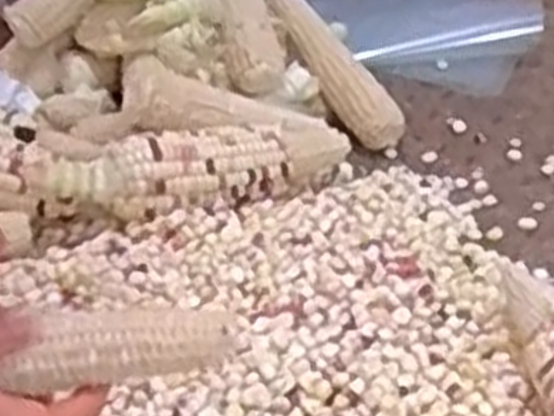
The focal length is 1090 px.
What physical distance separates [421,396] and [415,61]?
422 millimetres

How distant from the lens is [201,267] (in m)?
0.658

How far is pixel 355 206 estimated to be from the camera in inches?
28.16

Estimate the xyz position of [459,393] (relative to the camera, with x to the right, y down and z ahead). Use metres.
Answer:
(0.092, 0.094, 0.543)

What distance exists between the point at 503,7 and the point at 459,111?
0.451 feet

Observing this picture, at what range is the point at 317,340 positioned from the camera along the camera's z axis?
1.952 ft

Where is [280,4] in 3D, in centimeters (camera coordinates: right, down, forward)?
(0.3, -15.8, 84.7)

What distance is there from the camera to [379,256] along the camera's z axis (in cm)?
65.7

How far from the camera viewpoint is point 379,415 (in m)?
0.536

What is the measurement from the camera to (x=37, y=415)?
43.6cm

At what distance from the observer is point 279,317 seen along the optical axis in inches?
24.14

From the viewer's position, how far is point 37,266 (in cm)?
66.5

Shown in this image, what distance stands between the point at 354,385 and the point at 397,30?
45.6cm

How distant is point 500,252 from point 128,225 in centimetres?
23.3

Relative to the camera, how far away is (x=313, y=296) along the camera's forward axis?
62.4 centimetres

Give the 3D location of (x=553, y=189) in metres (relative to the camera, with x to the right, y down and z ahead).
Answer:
(0.192, -0.013, 0.743)

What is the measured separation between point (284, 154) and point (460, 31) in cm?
27.0
